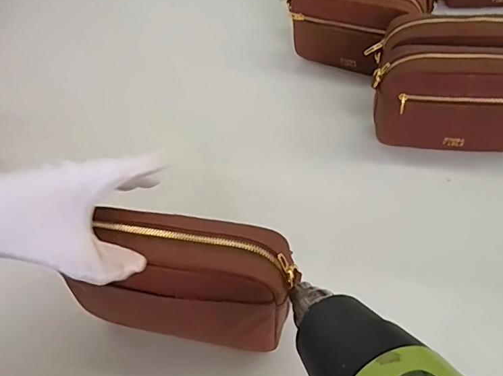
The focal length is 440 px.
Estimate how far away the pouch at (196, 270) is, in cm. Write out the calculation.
Endpoints: (63, 277), (285, 320)
Actual size ≈ 19.1 cm
Size in pixels = √((285 - 63)² + (320 - 277)²) = 226 px
Distance = focal length × actual size / size in pixels = 440 × 19.1 / 226 = 37.2 cm
